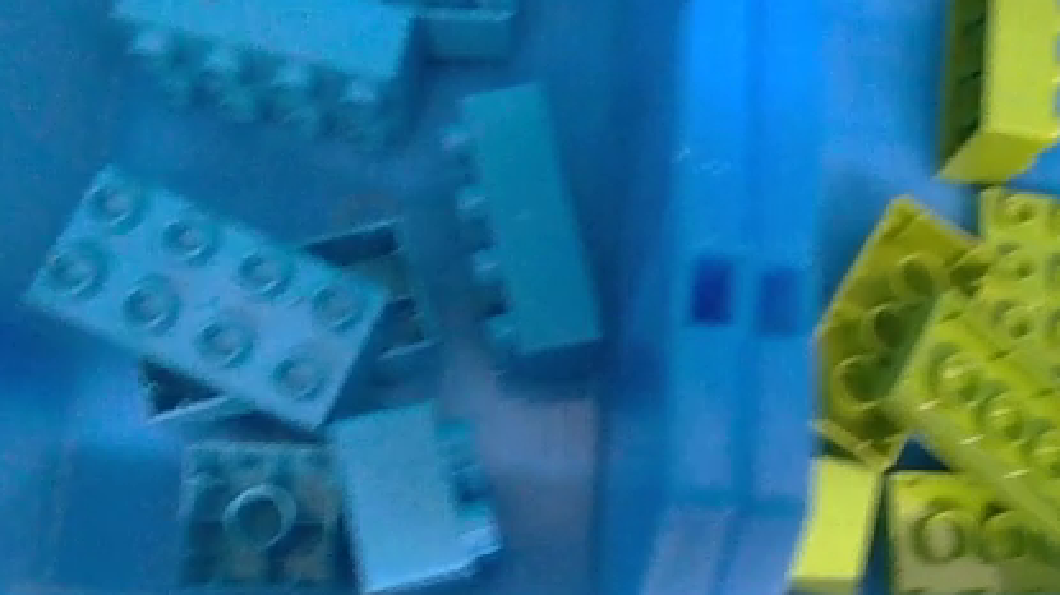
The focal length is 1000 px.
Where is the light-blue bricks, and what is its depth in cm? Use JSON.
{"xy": [238, 300], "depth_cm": 19.8}
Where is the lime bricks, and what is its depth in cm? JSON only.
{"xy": [1015, 402], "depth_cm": 24.2}
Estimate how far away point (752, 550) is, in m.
0.15
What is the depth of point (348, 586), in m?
0.22
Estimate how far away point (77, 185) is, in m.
0.22
